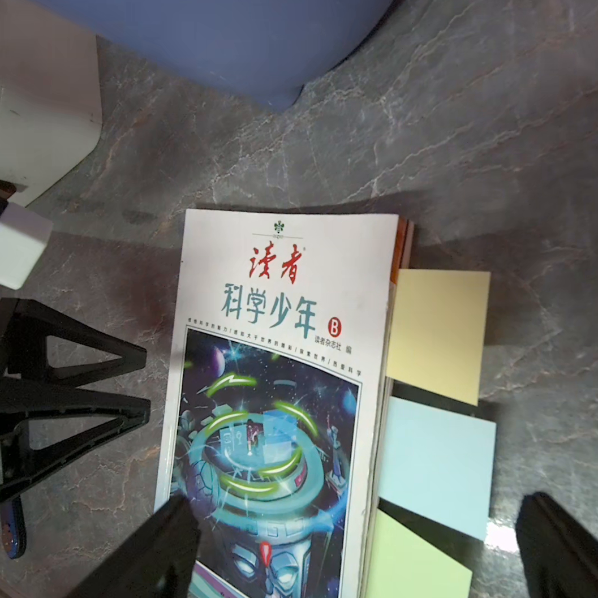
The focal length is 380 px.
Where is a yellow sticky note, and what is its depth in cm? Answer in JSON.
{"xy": [441, 300], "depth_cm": 19.5}
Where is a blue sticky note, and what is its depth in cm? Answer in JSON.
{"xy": [437, 456], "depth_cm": 19.6}
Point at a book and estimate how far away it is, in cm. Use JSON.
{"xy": [278, 387], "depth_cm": 25.1}
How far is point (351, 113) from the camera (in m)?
0.23
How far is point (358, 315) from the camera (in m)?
0.22
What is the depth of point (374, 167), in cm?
22.3
